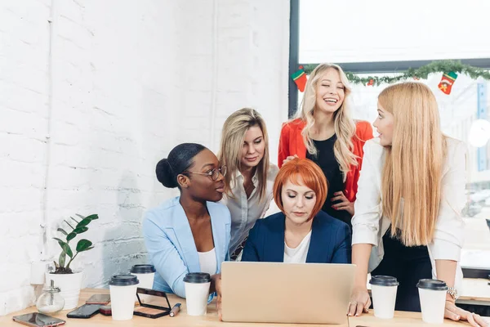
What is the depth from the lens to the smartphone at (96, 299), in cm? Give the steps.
Opposite edges: (85, 300), (110, 300)
True span parallel to the image plane ≈ 8.1 cm
Span in pixels = 110 - 85 = 25 px
Focal length ≈ 530 px
Distance = focal length · true span / span in pixels = 530 · 8.1 / 25 = 171.7 cm
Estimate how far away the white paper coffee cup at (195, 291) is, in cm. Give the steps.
Opposite edges: (197, 272), (197, 316)
True span parallel to the image plane ≈ 12.9 cm
Span in pixels = 316 - 272 = 44 px
Distance = focal length · true span / span in pixels = 530 · 12.9 / 44 = 155.4 cm
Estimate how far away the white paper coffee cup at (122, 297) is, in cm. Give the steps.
Opposite edges: (124, 274), (123, 320)
True span parallel to the image plane ≈ 13.4 cm
Span in pixels = √((124 - 123)² + (320 - 274)²) = 46 px
Distance = focal length · true span / span in pixels = 530 · 13.4 / 46 = 154.4 cm
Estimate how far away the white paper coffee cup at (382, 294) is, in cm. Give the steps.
Opposite edges: (384, 275), (384, 319)
True span parallel to the image plane ≈ 12.9 cm
Span in pixels = 319 - 275 = 44 px
Distance = focal length · true span / span in pixels = 530 · 12.9 / 44 = 155.4 cm
